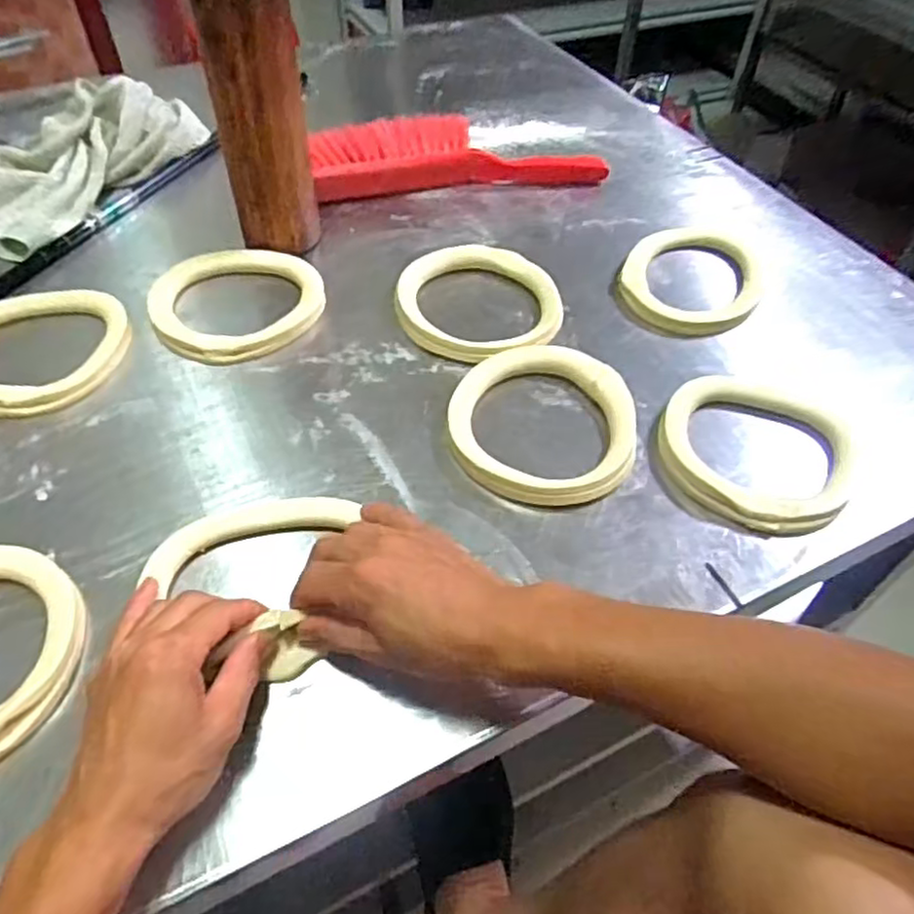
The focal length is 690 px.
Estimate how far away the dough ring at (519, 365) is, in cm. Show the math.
Edge pixels: (446, 425), (637, 425)
True size ≈ 15.3 cm
Apparent size = 637 − 446 = 191 px
Depth = focal length × true size / apparent size = 690 × 15.3 / 191 = 55.3 cm
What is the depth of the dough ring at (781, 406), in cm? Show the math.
Edge pixels: (658, 455), (859, 455)
True size ≈ 15.6 cm
Apparent size = 859 − 658 = 201 px
Depth = focal length × true size / apparent size = 690 × 15.6 / 201 = 53.6 cm
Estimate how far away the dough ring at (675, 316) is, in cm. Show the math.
Edge pixels: (616, 283), (764, 283)
True size ≈ 14.9 cm
Apparent size = 764 − 616 = 148 px
Depth = focal length × true size / apparent size = 690 × 14.9 / 148 = 69.5 cm
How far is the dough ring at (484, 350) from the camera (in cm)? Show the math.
Edge pixels: (394, 304), (562, 304)
True size ≈ 16.1 cm
Apparent size = 562 − 394 = 168 px
Depth = focal length × true size / apparent size = 690 × 16.1 / 168 = 66.1 cm
